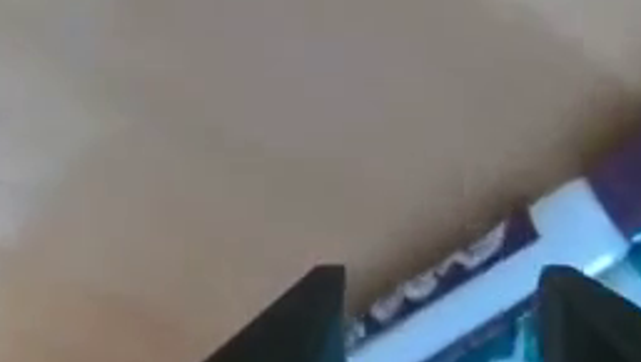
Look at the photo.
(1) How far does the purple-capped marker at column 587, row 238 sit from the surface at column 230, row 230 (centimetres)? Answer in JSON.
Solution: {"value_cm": 6.7}
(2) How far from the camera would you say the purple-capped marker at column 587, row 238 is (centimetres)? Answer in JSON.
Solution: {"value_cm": 14.3}
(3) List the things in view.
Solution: Marker-like object, brownish surface, two dark gripper fingers
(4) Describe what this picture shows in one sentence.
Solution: A blurry close-up from a gripper camera shows a white and purple marker-like object lying on a plain brownish surface, with two dark gripper fingers at the bottom edge.
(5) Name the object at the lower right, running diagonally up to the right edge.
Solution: A white and purple marker-like object
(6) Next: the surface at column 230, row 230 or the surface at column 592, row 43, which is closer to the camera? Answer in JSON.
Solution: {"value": "surface at column 592, row 43"}
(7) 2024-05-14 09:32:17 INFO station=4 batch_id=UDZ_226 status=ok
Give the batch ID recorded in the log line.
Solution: UDZ_226
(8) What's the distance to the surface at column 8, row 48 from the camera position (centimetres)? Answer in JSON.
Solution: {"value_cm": 13.9}
